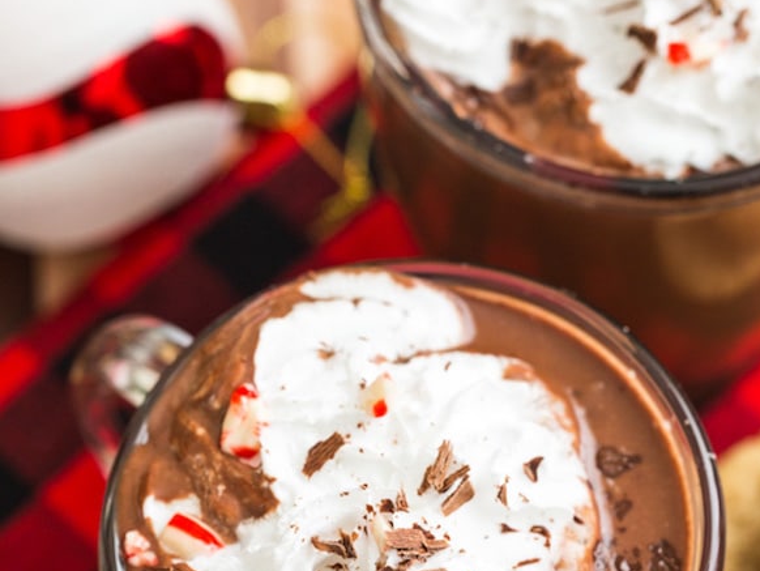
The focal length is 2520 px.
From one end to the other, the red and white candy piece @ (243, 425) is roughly 11 millimeters.
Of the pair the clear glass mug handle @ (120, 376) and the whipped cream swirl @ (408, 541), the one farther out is the clear glass mug handle.
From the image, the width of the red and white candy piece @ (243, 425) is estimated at 5 millimeters.
